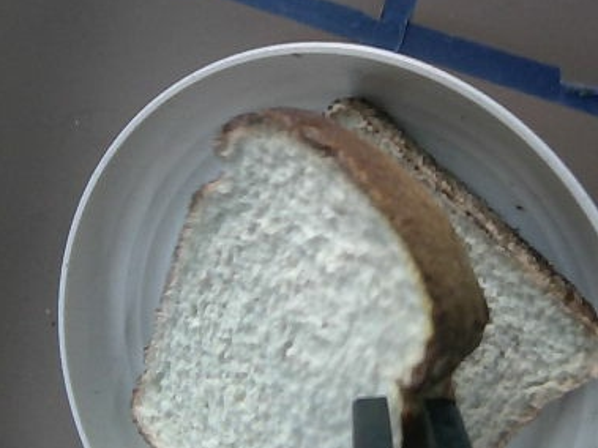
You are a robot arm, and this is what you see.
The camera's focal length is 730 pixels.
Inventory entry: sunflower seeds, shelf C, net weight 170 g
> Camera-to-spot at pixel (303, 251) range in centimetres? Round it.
19 cm
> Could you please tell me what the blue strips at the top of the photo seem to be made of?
Adhesive tape
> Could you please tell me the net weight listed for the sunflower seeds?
170 g
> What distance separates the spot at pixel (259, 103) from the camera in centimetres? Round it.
24 cm
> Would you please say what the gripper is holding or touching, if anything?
The gripper appears to be pinching the edge of a slice of bread.
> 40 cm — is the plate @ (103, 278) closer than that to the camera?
yes
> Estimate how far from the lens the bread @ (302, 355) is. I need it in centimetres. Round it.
19 cm
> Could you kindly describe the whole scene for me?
Two slices of bread with brown crusts are in a round, whitish dish on a grey-brown surface. The dark tips of a gripper reach in from the bottom edge, at the slice in front. Strips of blue tape run across the surface near the top.
